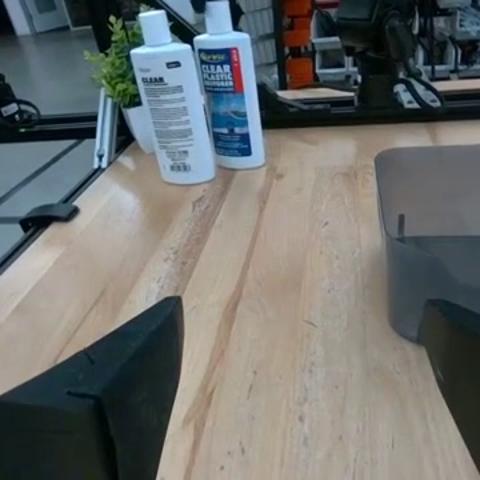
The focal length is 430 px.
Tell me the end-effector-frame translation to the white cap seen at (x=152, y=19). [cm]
left 12.3 centimeters, up 11.2 centimeters and forward 36.9 centimeters

